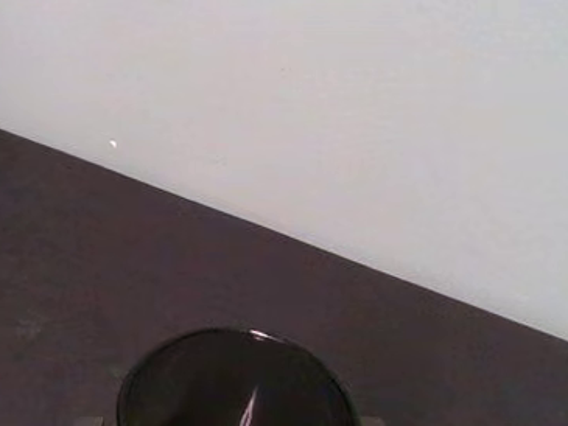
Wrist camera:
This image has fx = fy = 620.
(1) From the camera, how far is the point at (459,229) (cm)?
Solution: 31.8 centimetres.
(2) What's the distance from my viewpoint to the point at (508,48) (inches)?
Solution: Its depth is about 10.9 inches.
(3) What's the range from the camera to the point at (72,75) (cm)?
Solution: 37.2 centimetres.
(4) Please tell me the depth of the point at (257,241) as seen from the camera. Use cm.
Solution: About 34.0 centimetres from the camera.
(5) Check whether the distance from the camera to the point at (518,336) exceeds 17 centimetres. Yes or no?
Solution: yes
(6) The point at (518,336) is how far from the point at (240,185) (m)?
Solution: About 0.165 metres apart.
